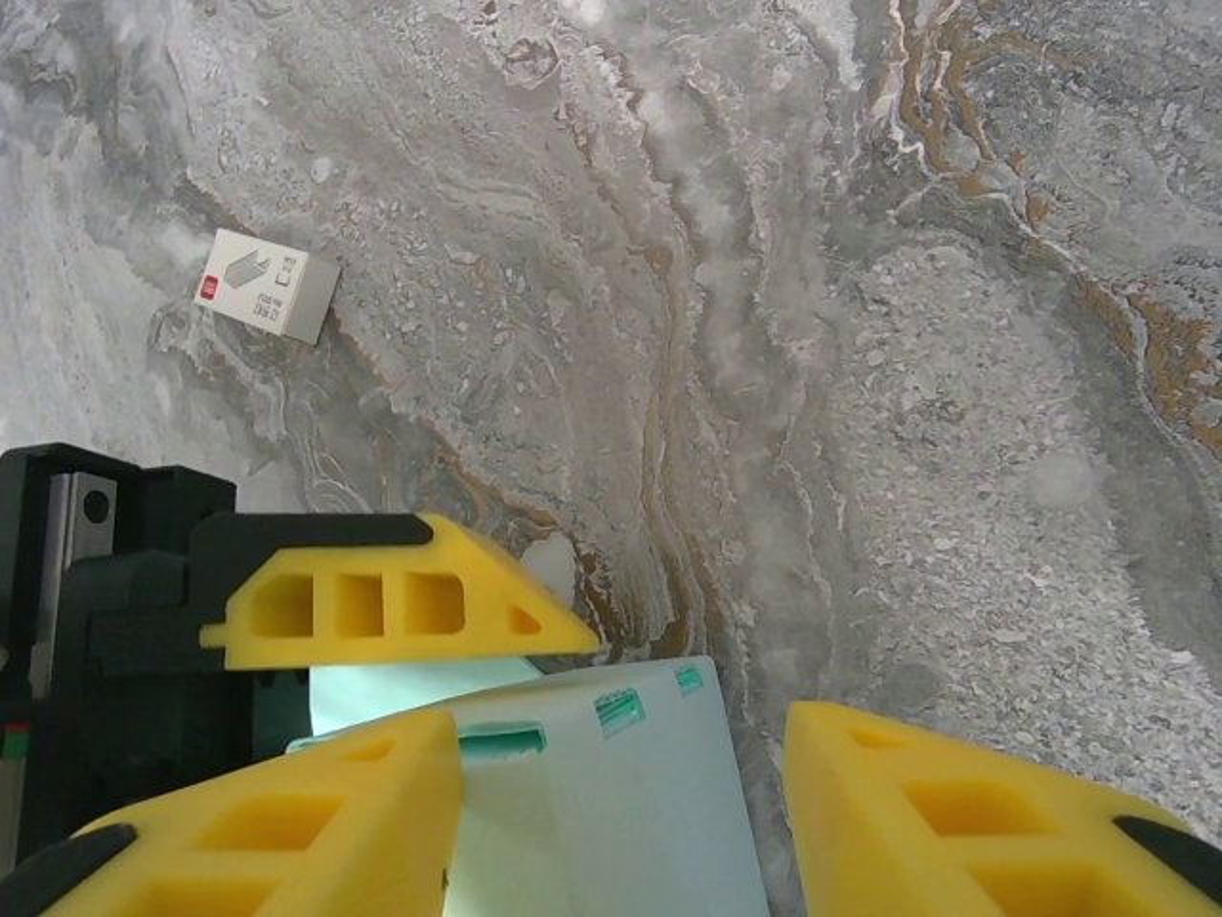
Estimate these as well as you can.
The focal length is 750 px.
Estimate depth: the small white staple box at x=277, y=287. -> 25.7 centimetres
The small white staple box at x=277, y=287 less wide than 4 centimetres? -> yes
